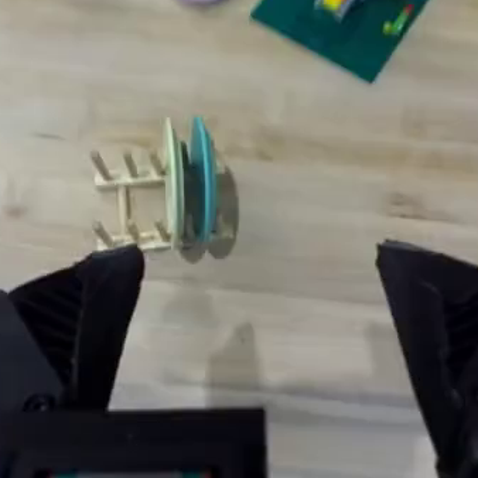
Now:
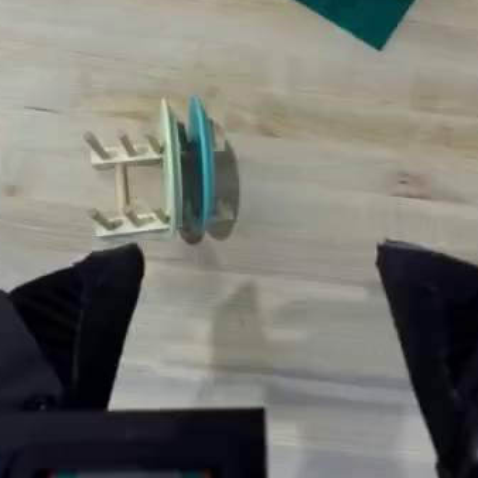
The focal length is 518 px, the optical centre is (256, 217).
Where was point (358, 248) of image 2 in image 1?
[356, 266]
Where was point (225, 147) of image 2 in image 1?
[225, 171]
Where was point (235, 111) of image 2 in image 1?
[235, 138]
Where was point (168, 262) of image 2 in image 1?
[169, 281]
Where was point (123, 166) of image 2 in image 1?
[126, 188]
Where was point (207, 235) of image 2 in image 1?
[207, 254]
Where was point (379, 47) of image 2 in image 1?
[370, 81]
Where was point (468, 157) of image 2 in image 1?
[460, 180]
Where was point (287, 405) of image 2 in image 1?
[285, 423]
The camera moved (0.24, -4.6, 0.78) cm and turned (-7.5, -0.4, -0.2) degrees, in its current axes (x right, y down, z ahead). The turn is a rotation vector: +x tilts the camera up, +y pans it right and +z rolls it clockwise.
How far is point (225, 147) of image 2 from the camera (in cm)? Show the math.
Same point in image 1: (225, 171)
Lens distortion: small
With the camera's turn undone = (225, 171) rotated by (7.5, 0.4, 0.2) degrees = (228, 101)
Shift in y = 101 - 147 = -46 px
Pixels from centre = 101 - 217 = -116 px
Depth = (focal length * move down - pixels from centre * move ahead) / shift = (518 * (-4.6) - (-116) * 0.78) / (-46) = (-2382.8 - (-90.48)) / (-46) = -2292.32 / (-46) = 49.8 cm
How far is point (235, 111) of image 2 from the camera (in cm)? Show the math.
Same point in image 1: (235, 138)
Lens distortion: small
With the camera's turn undone = (235, 138) rotated by (7.5, 0.4, 0.2) degrees = (238, 67)
Shift in y = 67 - 111 = -44 px
Pixels from centre = 67 - 217 = -150 px
Depth = (focal length * move down - pixels from centre * move ahead) / shift = (518 * (-4.6) - (-150) * 0.78) / (-44) = (-2382.8 - (-117)) / (-44) = -2265.8 / (-44) = 51.5 cm
